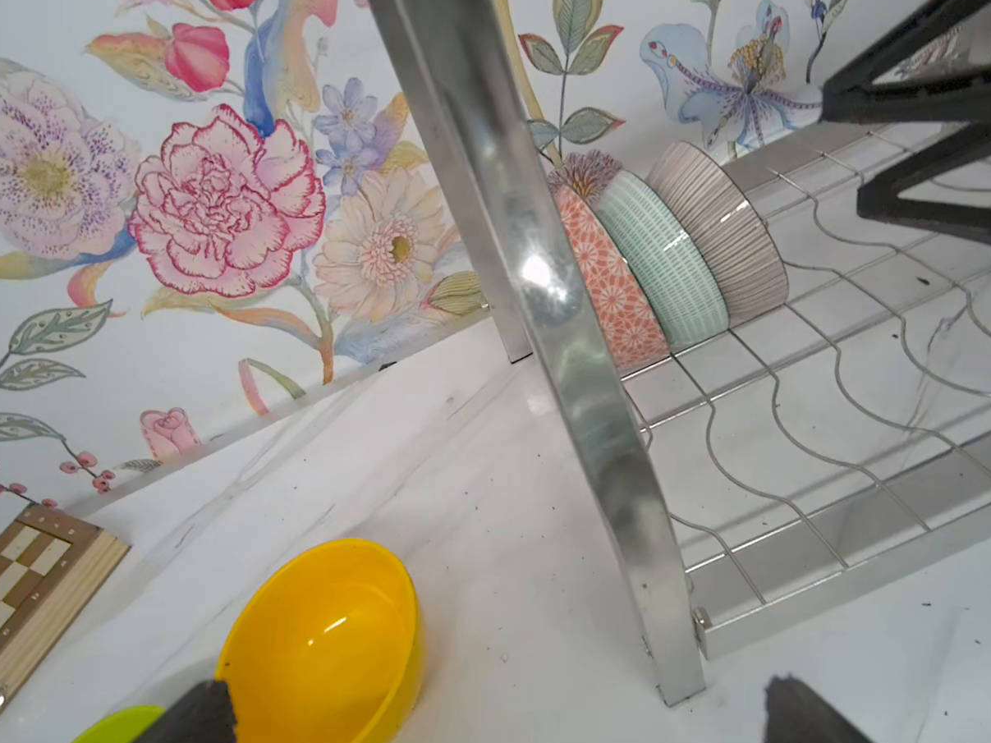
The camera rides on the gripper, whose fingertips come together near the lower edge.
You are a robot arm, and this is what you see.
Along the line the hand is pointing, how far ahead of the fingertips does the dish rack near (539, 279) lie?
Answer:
Around 0.090 m to go.
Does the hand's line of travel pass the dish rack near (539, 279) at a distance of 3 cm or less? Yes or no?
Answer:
no
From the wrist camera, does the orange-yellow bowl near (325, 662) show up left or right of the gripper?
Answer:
Confirmed: left.
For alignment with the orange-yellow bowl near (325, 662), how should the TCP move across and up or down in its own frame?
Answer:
You'd move 0.096 m left and 0.177 m down.
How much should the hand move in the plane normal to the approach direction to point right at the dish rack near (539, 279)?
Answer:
It's 0.013 m right and 0.047 m up in the gripper's frame.
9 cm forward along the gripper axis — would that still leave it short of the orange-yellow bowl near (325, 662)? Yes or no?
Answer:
yes
